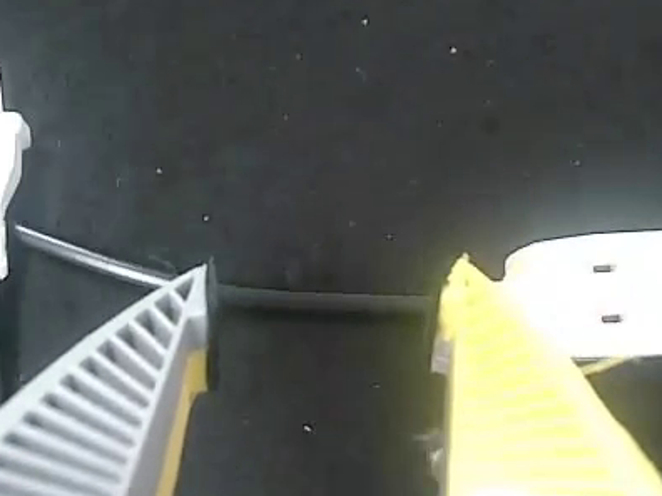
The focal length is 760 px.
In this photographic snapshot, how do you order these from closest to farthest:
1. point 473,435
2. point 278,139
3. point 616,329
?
point 473,435, point 616,329, point 278,139

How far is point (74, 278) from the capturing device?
0.610 ft

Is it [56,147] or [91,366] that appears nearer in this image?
[91,366]

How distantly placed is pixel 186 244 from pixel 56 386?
0.334 ft

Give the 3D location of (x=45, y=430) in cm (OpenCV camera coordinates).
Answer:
(-3.3, 2.1, 8.9)

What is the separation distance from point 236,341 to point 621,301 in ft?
0.302

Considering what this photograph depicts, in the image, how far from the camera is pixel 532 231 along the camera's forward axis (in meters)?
0.211

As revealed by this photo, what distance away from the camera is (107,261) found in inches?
7.40

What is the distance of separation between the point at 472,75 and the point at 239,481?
5.09 inches

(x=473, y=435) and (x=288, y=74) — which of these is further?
(x=288, y=74)

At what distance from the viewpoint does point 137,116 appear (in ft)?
0.664

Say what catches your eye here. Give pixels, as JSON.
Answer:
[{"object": "thin black cord", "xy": [316, 299]}]

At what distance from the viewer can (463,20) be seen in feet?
0.752

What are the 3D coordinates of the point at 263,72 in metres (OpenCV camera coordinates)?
(-0.019, -0.050, 0.213)

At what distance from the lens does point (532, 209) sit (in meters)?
0.213

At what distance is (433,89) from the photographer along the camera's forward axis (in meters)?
0.220

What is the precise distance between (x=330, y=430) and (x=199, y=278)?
0.267 feet

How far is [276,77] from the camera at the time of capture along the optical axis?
8.39 inches
